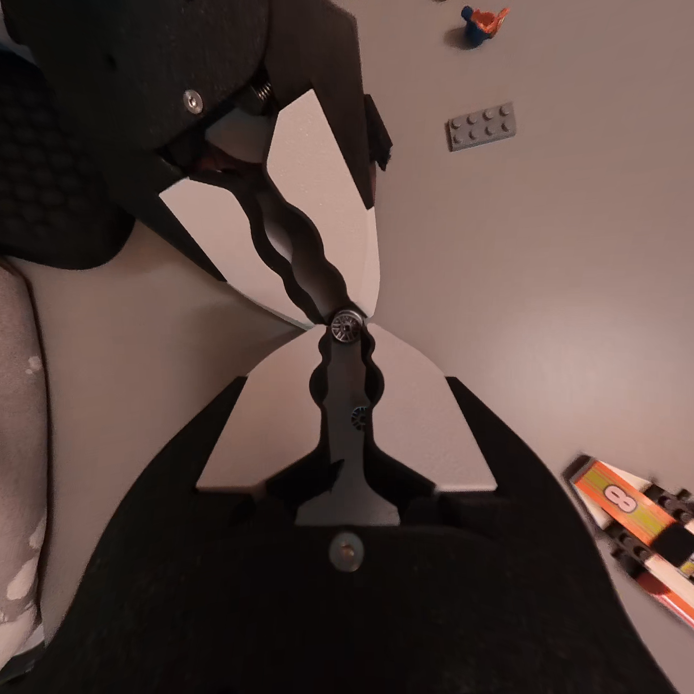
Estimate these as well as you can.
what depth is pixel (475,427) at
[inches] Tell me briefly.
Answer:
Roughly 3.0 inches.
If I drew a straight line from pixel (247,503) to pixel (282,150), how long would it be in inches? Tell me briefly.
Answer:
Roughly 4.2 inches in a straight line.
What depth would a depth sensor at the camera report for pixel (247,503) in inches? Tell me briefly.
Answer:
Estimated at 2.4 inches.
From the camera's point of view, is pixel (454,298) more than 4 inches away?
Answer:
yes
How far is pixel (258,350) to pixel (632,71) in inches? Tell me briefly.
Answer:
Looks like 9.4 inches.
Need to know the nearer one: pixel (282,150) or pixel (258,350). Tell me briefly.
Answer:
Pixel (282,150) is closest.
